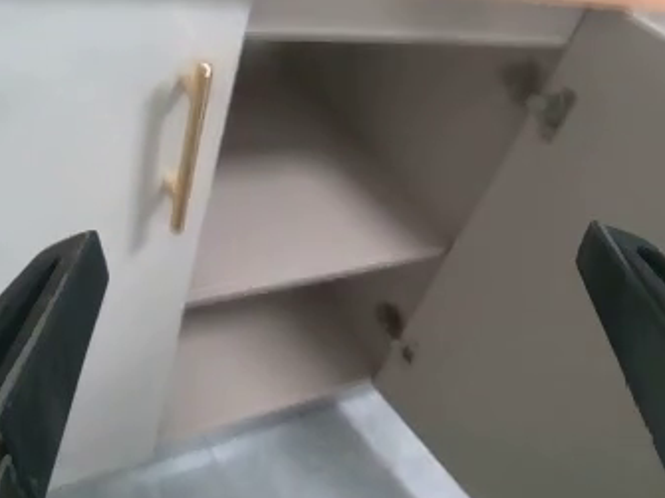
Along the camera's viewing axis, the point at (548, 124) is 66.9 cm out.
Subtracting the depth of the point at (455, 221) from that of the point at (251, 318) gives 19.6 cm.
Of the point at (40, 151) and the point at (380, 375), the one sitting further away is the point at (380, 375).
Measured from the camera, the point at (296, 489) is 97.4 cm away.
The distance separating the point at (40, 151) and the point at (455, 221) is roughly 51.2 cm.
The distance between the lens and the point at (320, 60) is 96.8 cm.
